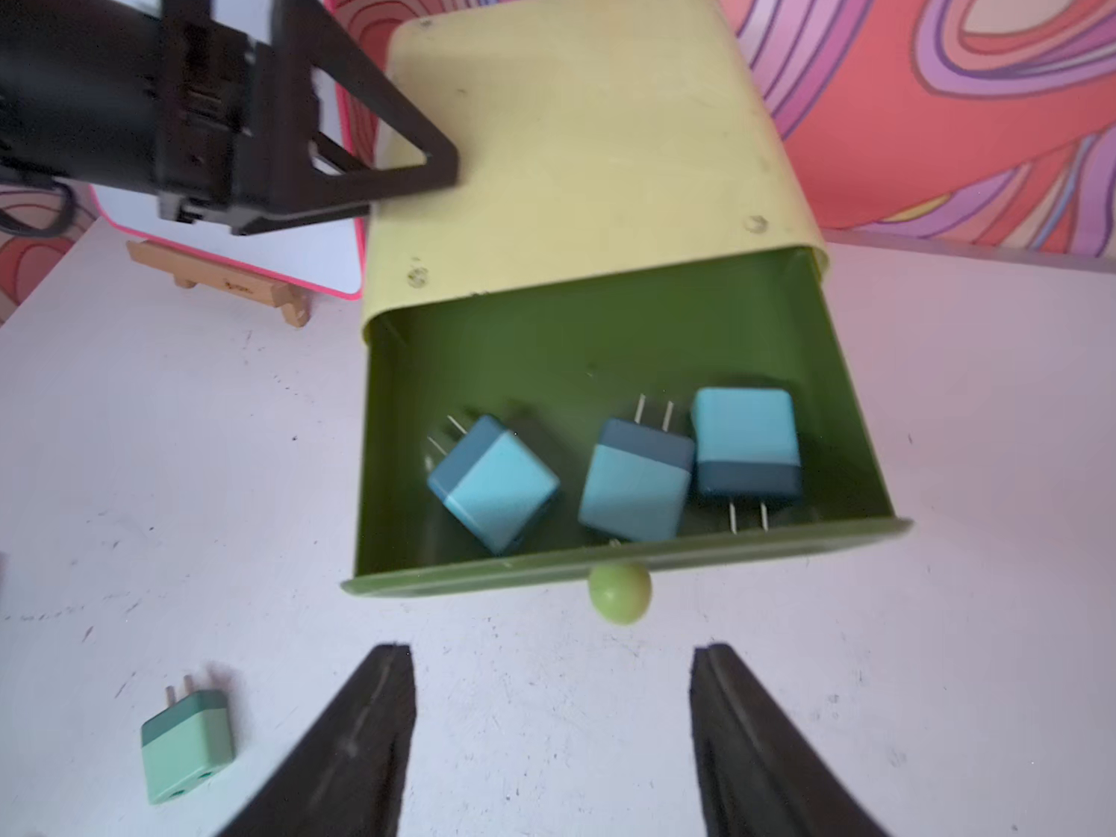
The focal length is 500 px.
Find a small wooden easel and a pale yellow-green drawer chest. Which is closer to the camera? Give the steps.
Small wooden easel: at (228, 280), depth ≈ 46.5 cm
Pale yellow-green drawer chest: at (582, 143), depth ≈ 23.3 cm
Depths: 23.3 < 46.5
Closer to the camera: pale yellow-green drawer chest
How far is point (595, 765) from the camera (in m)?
0.307
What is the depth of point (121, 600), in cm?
38.4
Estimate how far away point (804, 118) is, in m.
0.435
